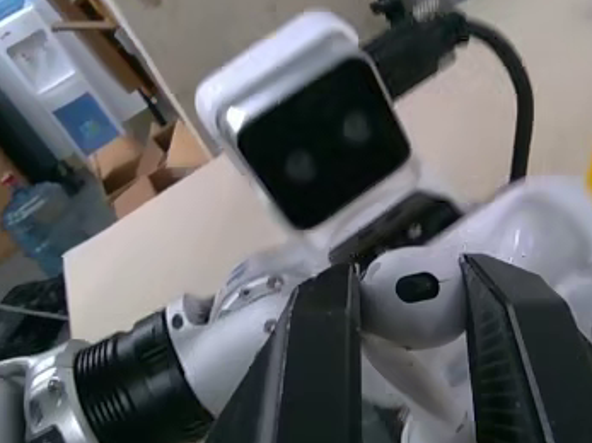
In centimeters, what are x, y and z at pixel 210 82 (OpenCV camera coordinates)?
(-2.3, -3.8, 19.0)

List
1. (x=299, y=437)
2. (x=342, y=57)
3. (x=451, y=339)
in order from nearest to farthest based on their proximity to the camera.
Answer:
(x=299, y=437), (x=451, y=339), (x=342, y=57)

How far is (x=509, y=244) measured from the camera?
0.12 metres

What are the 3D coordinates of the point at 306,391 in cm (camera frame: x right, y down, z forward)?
(0.1, 1.7, 6.8)

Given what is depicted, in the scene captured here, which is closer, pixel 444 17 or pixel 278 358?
pixel 278 358

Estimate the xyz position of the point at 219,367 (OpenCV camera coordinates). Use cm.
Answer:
(-2.8, 5.4, 25.3)

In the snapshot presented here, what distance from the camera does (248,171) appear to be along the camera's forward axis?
0.611 feet

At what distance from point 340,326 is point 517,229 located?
59 mm

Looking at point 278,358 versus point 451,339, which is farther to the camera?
point 451,339

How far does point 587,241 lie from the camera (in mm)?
119

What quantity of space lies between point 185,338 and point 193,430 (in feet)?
0.12

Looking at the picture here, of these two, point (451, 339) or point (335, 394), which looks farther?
point (451, 339)

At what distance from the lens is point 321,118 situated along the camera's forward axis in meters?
0.18

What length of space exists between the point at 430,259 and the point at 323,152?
0.295 ft

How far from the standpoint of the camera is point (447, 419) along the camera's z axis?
0.12 m

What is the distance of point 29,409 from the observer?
0.865ft

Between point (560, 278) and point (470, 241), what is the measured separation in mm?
18

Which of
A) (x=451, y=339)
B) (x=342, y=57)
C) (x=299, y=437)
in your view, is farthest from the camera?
(x=342, y=57)

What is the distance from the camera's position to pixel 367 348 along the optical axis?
0.10m

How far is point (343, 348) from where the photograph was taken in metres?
0.07

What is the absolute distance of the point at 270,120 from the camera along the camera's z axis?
0.590 feet

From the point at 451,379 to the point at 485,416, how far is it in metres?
0.04

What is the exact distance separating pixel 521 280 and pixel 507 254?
0.122 feet
